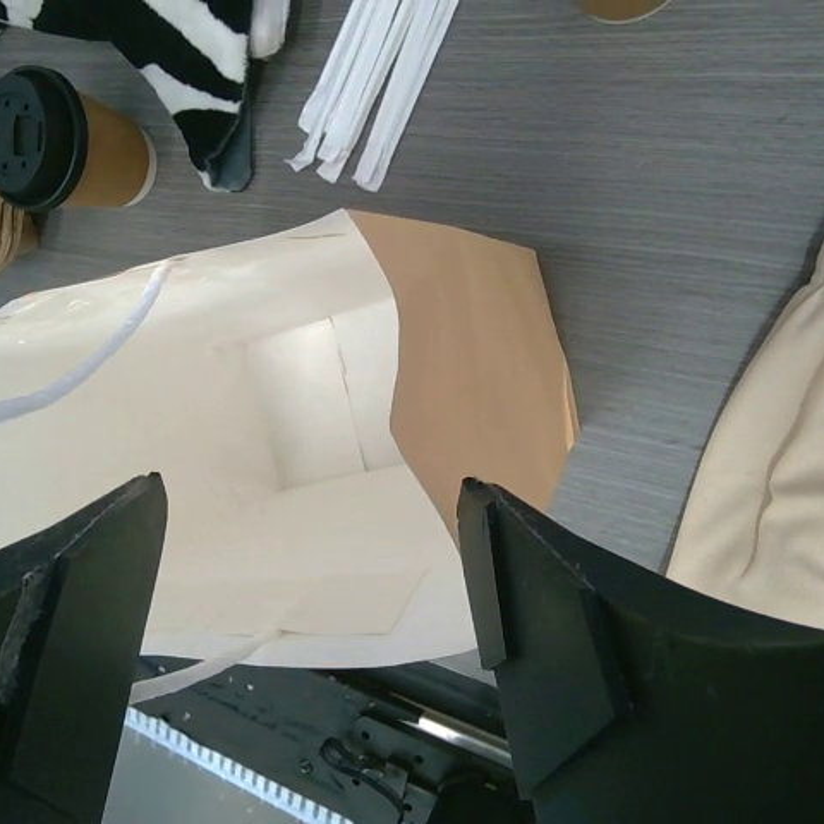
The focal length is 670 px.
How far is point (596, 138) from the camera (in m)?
0.371
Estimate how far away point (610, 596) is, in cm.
8.1
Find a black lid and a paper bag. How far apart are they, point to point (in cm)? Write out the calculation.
Black lid: pixel (31, 115), depth ≈ 41.2 cm
Paper bag: pixel (316, 378), depth ≈ 44.7 cm
Gap across the image ≈ 23.8 cm
Depth gap = 44.7 - 41.2 = 3.5 cm
Total distance = √(gap across the image² + depth gap²) = √(23.8² + 3.5²) = 24.1 cm
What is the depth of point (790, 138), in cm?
33.4
